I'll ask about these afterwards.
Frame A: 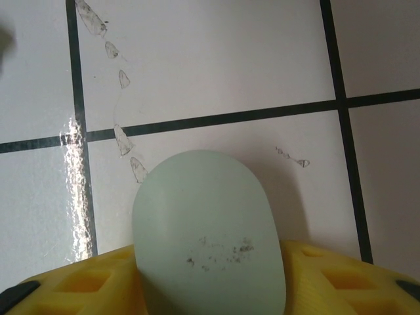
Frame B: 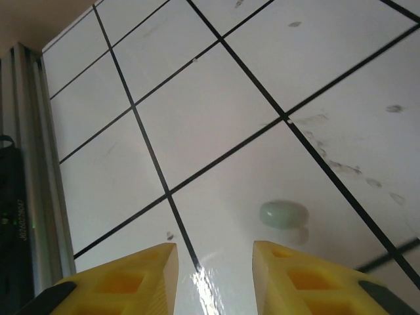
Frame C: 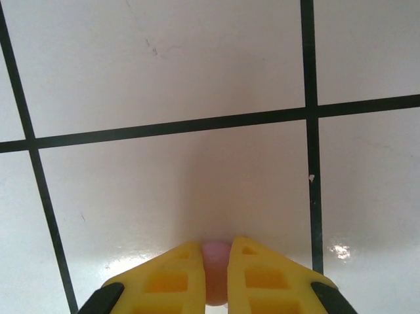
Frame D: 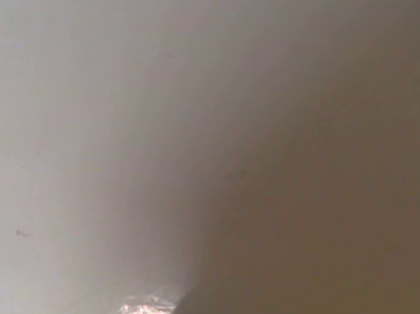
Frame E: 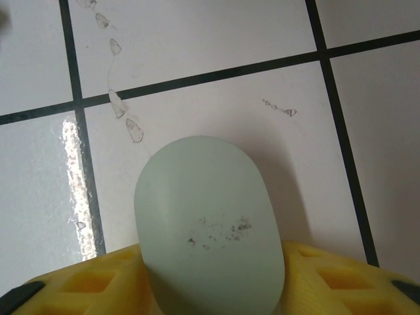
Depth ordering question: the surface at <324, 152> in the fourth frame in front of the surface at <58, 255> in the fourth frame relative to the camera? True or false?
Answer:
True
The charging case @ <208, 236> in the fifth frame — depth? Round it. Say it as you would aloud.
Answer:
Seven centimetres
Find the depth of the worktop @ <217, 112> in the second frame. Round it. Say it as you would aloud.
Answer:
Twenty centimetres
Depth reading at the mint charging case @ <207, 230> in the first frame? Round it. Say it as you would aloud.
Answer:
Seven centimetres
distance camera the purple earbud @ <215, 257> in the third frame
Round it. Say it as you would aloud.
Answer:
Nine centimetres
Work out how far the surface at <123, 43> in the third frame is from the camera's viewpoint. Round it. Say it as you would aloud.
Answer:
Eight centimetres
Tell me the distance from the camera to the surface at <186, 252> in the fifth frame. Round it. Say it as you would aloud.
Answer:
Seven centimetres
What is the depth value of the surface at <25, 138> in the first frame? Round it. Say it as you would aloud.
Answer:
Ten centimetres
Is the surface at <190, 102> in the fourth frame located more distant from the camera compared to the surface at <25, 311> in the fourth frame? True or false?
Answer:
False
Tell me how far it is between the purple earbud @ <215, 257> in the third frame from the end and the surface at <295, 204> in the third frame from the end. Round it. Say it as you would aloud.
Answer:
Three centimetres
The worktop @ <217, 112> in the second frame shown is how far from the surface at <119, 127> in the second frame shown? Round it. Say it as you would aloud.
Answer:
Ten centimetres
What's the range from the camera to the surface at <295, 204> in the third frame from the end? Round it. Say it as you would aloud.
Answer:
Nine centimetres
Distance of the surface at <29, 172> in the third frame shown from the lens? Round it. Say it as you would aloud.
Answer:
Ten centimetres
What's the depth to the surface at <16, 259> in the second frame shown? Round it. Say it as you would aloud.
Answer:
Twenty-two centimetres
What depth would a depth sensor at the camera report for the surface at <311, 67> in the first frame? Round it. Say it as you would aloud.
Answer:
Ten centimetres
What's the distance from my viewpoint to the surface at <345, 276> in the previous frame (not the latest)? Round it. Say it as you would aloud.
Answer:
Eight centimetres
